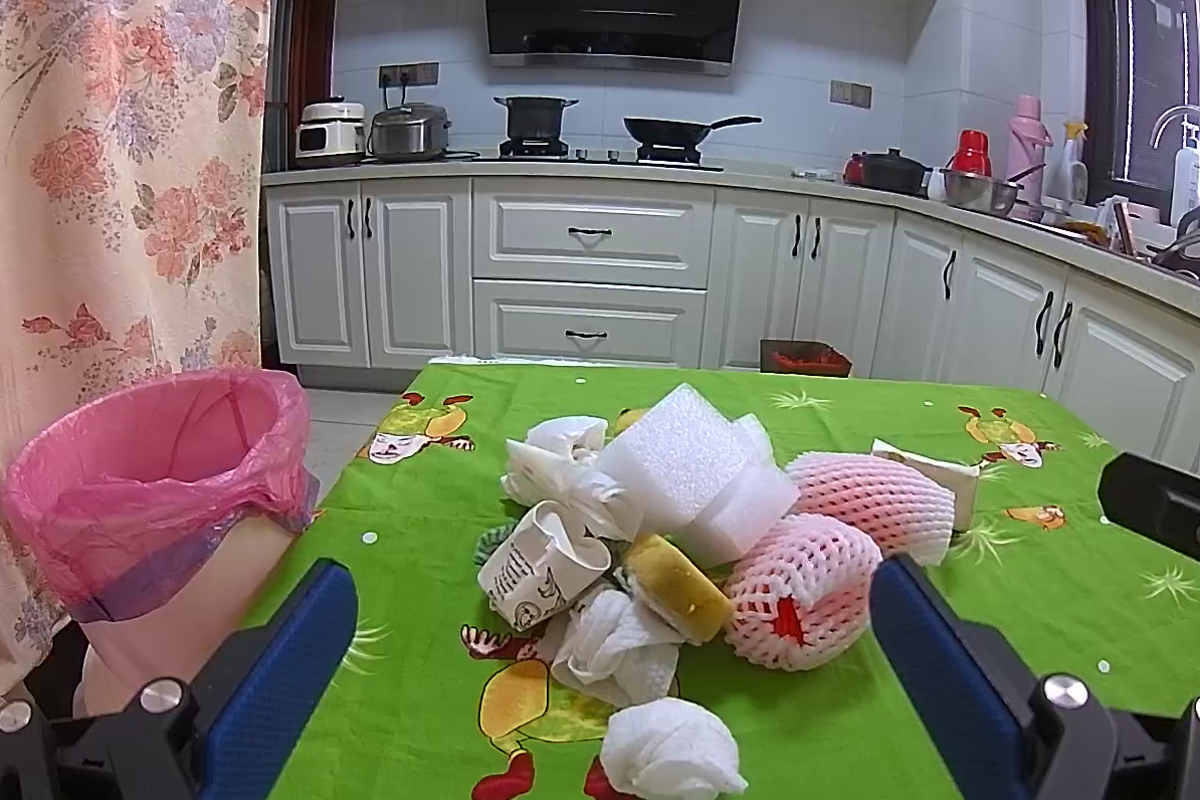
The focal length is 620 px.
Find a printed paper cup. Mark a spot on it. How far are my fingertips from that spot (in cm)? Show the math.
Where the fingertips would meet: at (612, 552), depth ≈ 13.1 cm
Printed paper cup: at (540, 564), depth ≈ 30.5 cm
Ahead = object depth - fingertip depth = 30.5 - 13.1 = 17.4 cm
Right of the fingertips ≈ -3.7 cm
Down from the fingertips ≈ 5.3 cm
Straight-line distance = √(ahead² + right² + down²) = √(17.4² + (-3.7)² + 5.3²) = 18.6 cm
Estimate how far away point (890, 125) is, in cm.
216.2
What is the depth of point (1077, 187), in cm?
150.7
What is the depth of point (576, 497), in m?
0.339
